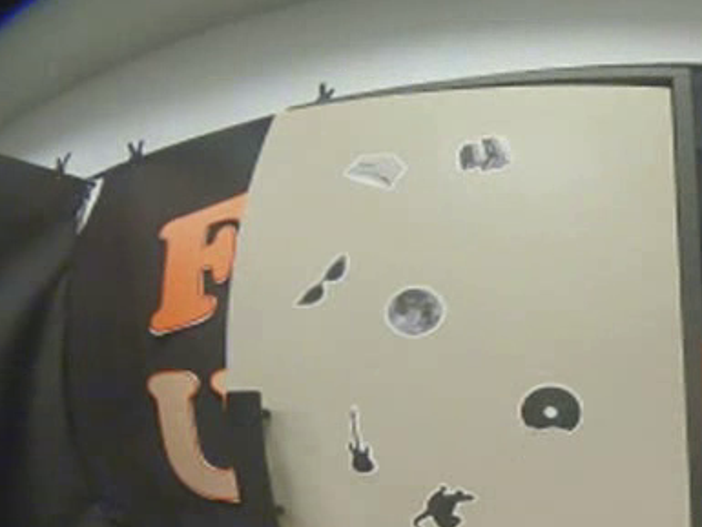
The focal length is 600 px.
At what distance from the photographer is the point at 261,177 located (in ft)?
2.029

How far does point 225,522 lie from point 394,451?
31.77 inches

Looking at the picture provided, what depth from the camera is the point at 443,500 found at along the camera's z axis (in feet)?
1.558

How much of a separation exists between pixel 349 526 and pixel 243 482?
0.109 meters

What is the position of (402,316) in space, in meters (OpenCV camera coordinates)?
(0.046, 0.053, 0.527)

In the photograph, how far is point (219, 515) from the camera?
1140 millimetres

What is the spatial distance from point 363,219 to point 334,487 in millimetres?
274

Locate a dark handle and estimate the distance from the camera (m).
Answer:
(252, 462), 0.518 m

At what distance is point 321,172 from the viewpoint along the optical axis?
1.957ft

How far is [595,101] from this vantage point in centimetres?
52.4

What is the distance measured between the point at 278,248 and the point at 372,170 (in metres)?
0.120

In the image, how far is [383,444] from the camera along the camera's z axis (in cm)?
50.5

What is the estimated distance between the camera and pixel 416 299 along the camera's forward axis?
1.727 feet

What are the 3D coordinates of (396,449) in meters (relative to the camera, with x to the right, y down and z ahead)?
(0.034, 0.180, 0.500)

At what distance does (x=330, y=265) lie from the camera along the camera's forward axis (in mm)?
564

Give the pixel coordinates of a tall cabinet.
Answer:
(480,420)
